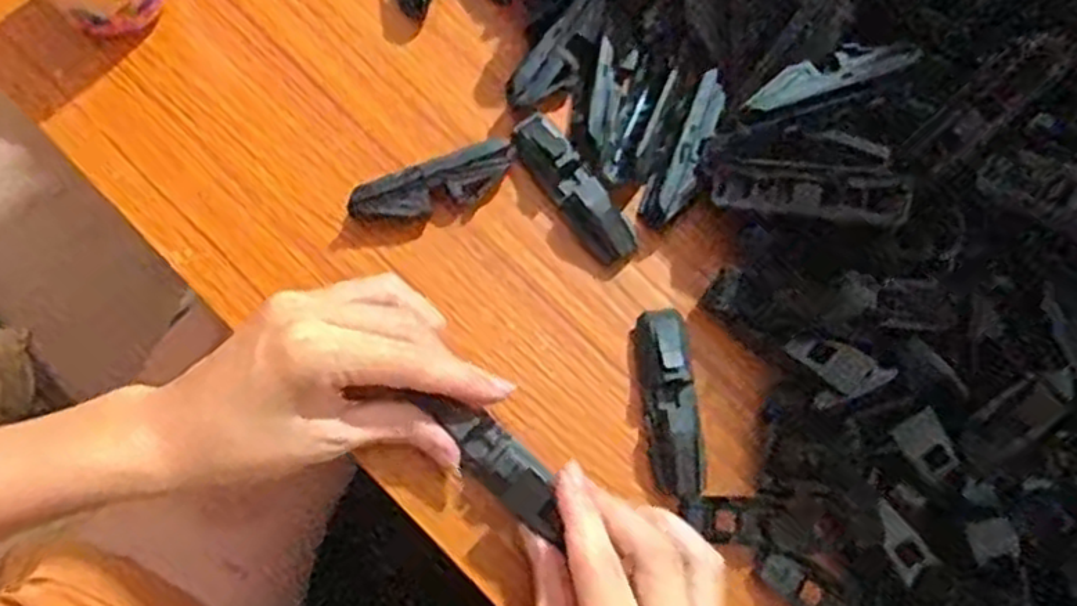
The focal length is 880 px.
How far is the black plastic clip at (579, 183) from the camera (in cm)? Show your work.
Edge pixels: (521, 120), (627, 260)
Physical size ≈ 7.4 cm
Size in the image = √((627 − 521)² + (260 − 120)²) = 176 px
Distance from the camera = focal length × physical size / size in the image = 880 × 7.4 / 176 = 37.0 cm
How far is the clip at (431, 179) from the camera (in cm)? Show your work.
Edge pixels: (347, 212), (515, 154)
Physical size ≈ 7.5 cm
Size in the image = √((515 − 347)² + (212 − 154)²) = 178 px
Distance from the camera = focal length × physical size / size in the image = 880 × 7.5 / 178 = 37.1 cm
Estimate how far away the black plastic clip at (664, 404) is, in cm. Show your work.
Edge pixels: (654, 309), (683, 501)
Physical size ≈ 7.7 cm
Size in the image = √((683 − 654)² + (501 − 309)²) = 194 px
Distance from the camera = focal length × physical size / size in the image = 880 × 7.7 / 194 = 34.9 cm
